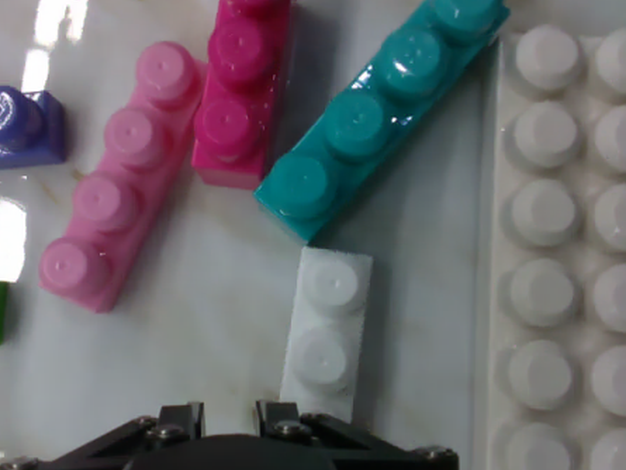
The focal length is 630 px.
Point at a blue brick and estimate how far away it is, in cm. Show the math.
Position in the image: (377, 110)
Edge pixels: (356, 76), (414, 127)
Apparent size = sqrt((414 - 356)^2 + (127 - 76)^2) = 77 px
Real size ≈ 3.2 cm
Depth = focal length * real size / apparent size = 630 * 3.2 / 77 = 26.2 cm
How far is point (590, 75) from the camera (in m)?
0.261
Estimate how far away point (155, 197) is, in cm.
29.6
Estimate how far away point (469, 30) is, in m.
0.251
